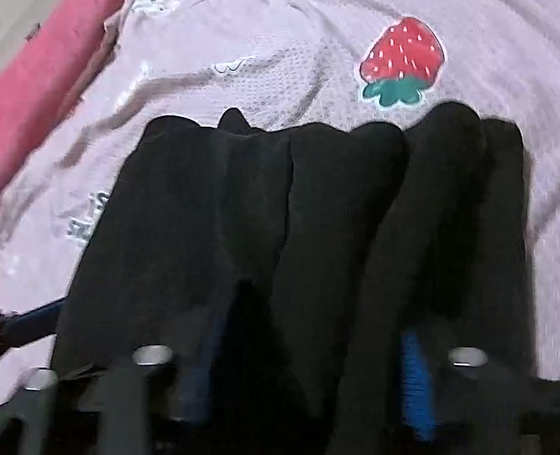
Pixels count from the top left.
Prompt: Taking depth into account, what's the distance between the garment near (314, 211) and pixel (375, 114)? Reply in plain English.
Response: Around 97 mm, point to point.

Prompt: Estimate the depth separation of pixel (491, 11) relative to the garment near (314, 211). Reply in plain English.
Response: Around 52 mm deeper.

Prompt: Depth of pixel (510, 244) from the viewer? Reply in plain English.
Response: 120 mm or so.

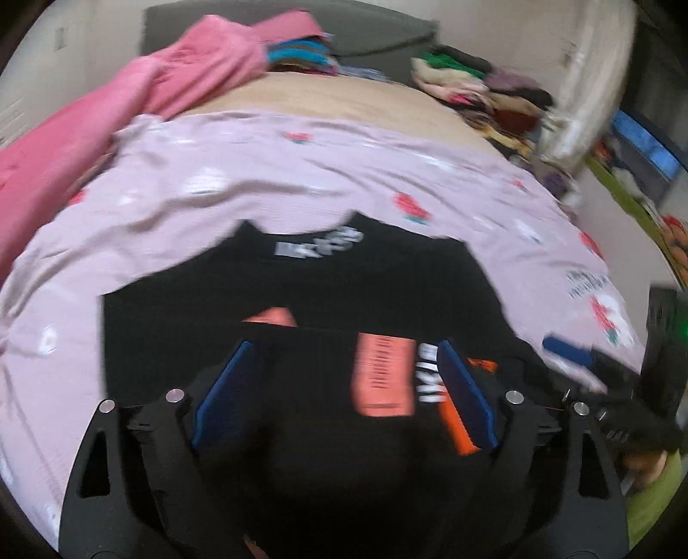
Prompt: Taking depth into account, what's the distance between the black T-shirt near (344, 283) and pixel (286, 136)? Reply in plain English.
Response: Around 372 mm, point to point.

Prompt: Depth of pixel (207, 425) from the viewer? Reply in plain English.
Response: 63 mm or so.

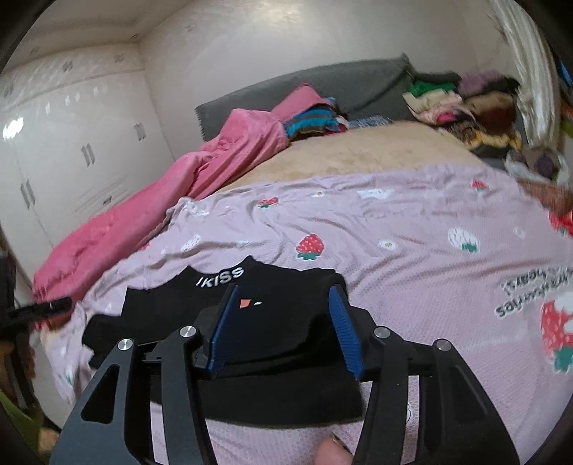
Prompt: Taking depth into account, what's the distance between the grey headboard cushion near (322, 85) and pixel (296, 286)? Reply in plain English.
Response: Around 1924 mm, point to point.

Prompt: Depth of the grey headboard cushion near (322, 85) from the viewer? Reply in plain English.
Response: 1590 mm or so.

